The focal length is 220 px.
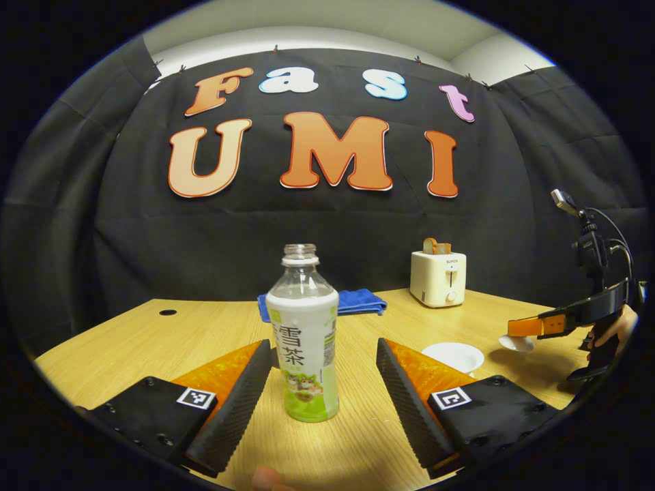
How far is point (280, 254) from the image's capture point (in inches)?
23.93

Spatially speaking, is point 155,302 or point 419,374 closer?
point 419,374

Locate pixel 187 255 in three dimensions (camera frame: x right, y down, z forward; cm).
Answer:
(-41.8, 3.2, 55.5)

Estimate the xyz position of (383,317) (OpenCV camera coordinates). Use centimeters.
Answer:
(13.0, 19.0, 47.1)

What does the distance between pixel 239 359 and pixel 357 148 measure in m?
0.68

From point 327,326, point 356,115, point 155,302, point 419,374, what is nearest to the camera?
point 419,374

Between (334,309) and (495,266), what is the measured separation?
2.625 ft

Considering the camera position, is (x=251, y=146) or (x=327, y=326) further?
(x=251, y=146)

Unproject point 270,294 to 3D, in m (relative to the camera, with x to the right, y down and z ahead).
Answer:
(-0.044, 0.043, 0.163)

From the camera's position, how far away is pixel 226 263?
58.2 cm

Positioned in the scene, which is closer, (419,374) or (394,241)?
(419,374)

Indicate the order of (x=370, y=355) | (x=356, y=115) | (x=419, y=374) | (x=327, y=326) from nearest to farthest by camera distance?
(x=419, y=374) < (x=327, y=326) < (x=370, y=355) < (x=356, y=115)

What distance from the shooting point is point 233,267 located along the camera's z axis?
587 millimetres

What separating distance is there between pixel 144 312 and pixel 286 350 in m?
0.55

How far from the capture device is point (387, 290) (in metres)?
0.71

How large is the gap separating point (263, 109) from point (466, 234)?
2.833 ft

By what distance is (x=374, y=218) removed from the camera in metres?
0.65

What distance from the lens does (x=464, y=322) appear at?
380mm

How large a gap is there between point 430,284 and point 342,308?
0.23 metres

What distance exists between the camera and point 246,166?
57.4 cm

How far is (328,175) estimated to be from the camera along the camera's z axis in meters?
0.61

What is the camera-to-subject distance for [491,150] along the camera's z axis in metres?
0.60

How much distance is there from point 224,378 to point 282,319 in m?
0.07
